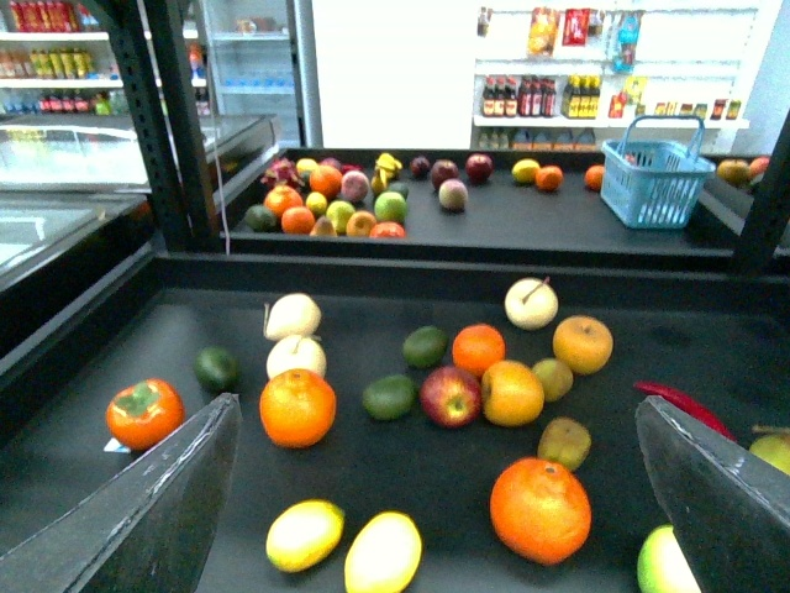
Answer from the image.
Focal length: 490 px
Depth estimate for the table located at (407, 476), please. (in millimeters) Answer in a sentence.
In camera coordinates, the table located at (407, 476) has a depth of 594 mm.
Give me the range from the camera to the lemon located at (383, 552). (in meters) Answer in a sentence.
The lemon located at (383, 552) lies at roughly 0.460 m from the camera.
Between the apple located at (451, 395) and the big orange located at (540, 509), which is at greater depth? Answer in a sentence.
Of the apple located at (451, 395) and the big orange located at (540, 509), the more distant from the viewpoint is the apple.
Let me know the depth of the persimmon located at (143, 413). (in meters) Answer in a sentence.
Looking through the camera, the persimmon located at (143, 413) is about 0.595 m away.
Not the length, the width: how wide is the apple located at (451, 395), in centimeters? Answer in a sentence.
Width-wise, the apple located at (451, 395) comes in at 8.0 cm.
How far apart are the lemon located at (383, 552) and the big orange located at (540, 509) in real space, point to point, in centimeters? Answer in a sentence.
From the lemon located at (383, 552) to the big orange located at (540, 509) it is 15.6 cm.
